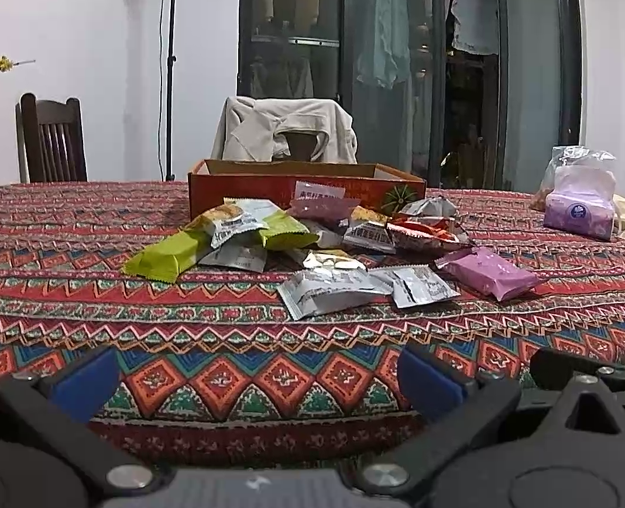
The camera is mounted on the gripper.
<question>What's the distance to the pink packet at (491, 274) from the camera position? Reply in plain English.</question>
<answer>Close to 38.0 centimeters.</answer>
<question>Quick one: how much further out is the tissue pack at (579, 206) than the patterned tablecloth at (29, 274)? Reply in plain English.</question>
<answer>30.4 centimeters farther.</answer>
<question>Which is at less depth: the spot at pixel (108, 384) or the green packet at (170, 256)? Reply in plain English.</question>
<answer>Looks like the spot at pixel (108, 384).</answer>
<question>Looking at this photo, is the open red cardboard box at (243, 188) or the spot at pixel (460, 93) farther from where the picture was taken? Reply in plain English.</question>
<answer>The spot at pixel (460, 93) is more distant.</answer>
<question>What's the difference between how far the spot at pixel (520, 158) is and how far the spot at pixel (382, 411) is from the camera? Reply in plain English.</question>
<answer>235.3 centimeters behind.</answer>
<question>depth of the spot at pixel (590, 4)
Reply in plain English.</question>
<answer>Around 223.2 centimeters.</answer>
